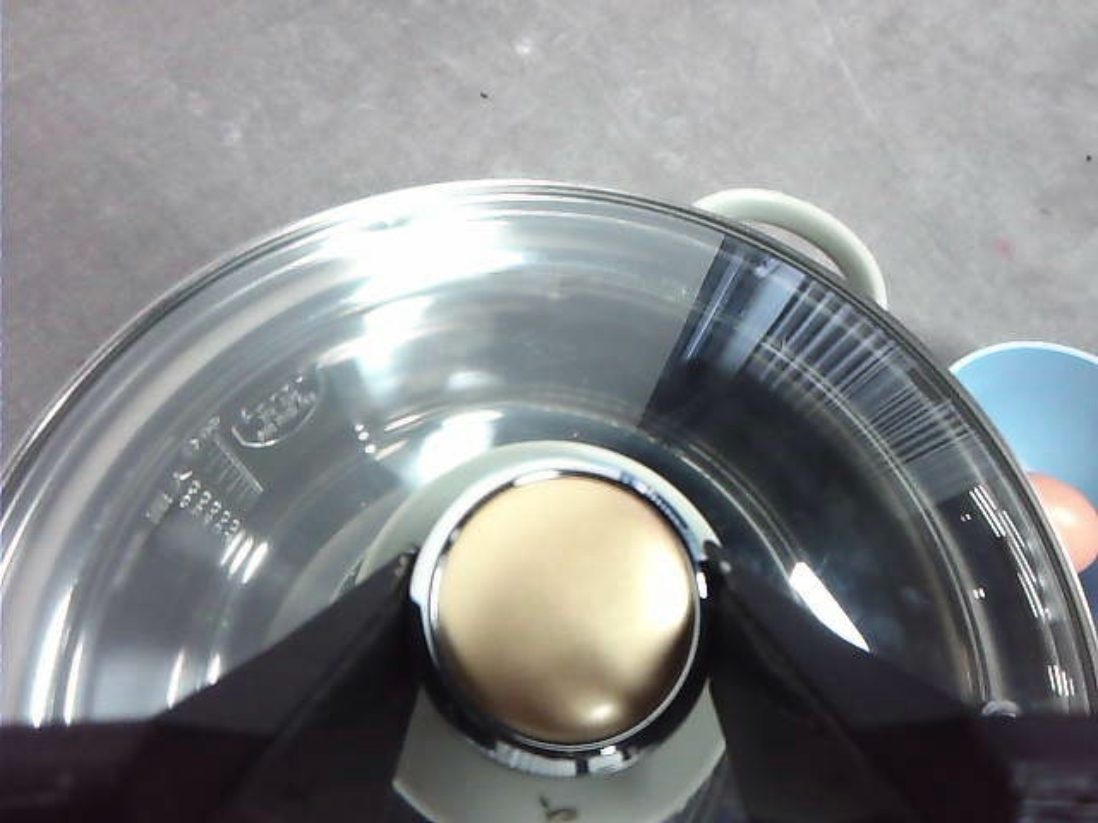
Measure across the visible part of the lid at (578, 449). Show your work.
Actual size ≈ 23.0 cm
Edges: (18, 456), (999, 444)
Apparent size = sqrt((999 - 18)^2 + (456 - 444)^2) = 981 px
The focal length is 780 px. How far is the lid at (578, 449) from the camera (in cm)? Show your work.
Distance from the camera = focal length * actual size / apparent size = 780 * 23.0 / 981 = 18.3 cm
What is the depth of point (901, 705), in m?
0.080
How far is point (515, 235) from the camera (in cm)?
21.6
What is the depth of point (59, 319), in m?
0.335
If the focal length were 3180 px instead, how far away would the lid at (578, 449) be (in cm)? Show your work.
Distance from the camera = focal length * actual size / apparent size = 3180 * 23.0 / 981 = 74.6 cm
